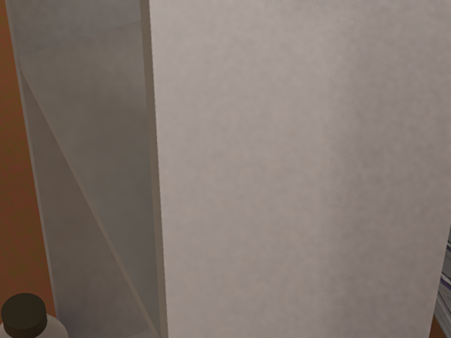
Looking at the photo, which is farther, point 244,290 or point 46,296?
point 46,296

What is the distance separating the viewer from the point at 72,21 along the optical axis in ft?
2.60

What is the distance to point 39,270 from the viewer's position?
3.609 feet

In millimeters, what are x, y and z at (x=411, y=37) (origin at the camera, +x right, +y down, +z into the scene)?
(76, -54, 560)

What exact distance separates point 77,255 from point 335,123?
40.6 centimetres

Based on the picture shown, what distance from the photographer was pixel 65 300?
97.8 centimetres

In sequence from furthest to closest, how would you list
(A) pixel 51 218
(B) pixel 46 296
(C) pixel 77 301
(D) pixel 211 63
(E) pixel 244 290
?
(B) pixel 46 296, (C) pixel 77 301, (A) pixel 51 218, (E) pixel 244 290, (D) pixel 211 63

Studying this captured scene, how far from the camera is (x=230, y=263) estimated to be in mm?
619

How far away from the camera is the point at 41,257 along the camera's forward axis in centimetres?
110.9

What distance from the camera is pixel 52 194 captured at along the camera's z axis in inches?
35.09

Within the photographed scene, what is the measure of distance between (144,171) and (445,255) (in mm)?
319

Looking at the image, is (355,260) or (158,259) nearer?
(158,259)

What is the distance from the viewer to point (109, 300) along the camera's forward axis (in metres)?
1.00

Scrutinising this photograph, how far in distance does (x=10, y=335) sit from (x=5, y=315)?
14 mm

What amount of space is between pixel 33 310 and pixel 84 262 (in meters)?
0.06

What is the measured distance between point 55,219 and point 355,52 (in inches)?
15.90

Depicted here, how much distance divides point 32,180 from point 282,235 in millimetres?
576

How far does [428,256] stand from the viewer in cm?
68.9

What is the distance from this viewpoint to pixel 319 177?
0.60 metres

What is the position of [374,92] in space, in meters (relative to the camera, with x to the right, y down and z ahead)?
(0.063, -0.032, 0.575)

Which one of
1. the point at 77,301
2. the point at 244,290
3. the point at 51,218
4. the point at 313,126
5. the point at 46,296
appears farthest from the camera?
the point at 46,296

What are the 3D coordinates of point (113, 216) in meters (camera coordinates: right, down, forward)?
(-0.059, 0.025, 0.713)
